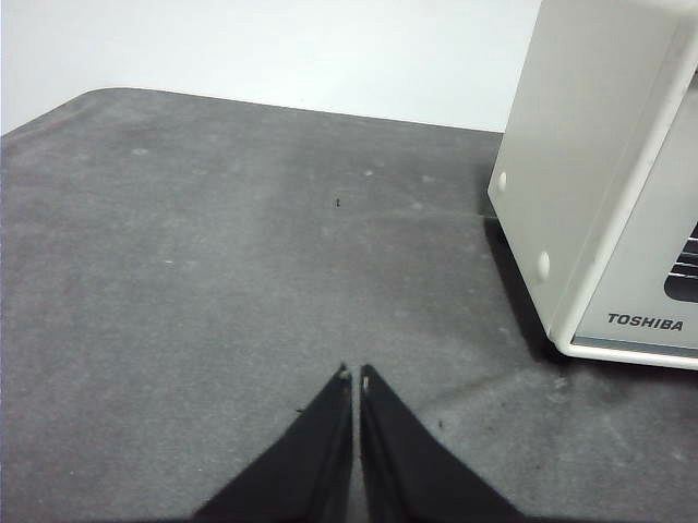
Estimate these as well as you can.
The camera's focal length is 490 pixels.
what's the real distance the point at (493, 116) to the point at (437, 304)
[cm] 42.6 cm
From the camera's point of view, how much farther is the point at (291, 187) than the point at (437, 304)? [cm] 12.8 cm
In this picture, how far from the camera is the point at (493, 116)? [cm] 67.7 cm
Going by depth from the camera, is the point at (267, 241) the nearer one relative to the point at (72, 295)? Write 1 for yes and 0 for no. 0
How far is the point at (158, 362) from where the picture was taken? [cm] 27.1 cm
